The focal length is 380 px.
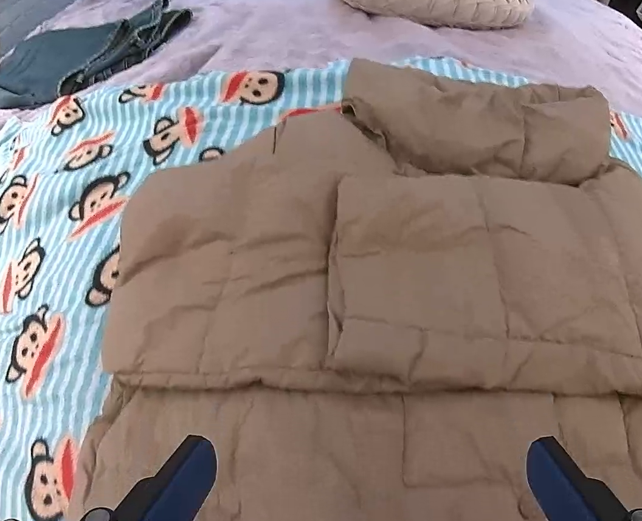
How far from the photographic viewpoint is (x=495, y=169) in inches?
10.27

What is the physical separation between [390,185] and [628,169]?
239 millimetres

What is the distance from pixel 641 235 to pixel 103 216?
478 mm

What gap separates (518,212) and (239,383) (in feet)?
0.682

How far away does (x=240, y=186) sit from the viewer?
26.2cm

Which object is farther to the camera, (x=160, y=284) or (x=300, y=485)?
(x=160, y=284)

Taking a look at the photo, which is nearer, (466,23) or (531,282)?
(531,282)

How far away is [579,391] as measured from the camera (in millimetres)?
171

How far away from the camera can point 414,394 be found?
0.607 feet

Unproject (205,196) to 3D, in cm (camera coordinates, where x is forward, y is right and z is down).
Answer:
(25.9, -8.3, -4.8)

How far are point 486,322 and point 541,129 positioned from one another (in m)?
0.180

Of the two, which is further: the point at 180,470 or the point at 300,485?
the point at 300,485

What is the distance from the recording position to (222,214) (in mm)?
254

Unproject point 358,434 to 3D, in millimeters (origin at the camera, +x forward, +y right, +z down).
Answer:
(175, 18, 89)

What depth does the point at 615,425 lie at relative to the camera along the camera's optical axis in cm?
15.5

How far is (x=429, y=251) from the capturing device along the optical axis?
0.222 m

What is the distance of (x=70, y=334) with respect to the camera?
0.847 ft

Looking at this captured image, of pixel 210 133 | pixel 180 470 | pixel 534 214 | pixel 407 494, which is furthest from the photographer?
pixel 210 133

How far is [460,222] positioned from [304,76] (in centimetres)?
26.6

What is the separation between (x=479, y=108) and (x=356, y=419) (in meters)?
0.248

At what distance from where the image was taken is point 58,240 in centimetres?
32.3

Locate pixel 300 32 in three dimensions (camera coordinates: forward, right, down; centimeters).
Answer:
(50.8, -4.3, -36.2)

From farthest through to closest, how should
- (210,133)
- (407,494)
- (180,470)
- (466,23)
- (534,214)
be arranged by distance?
1. (466,23)
2. (210,133)
3. (534,214)
4. (407,494)
5. (180,470)
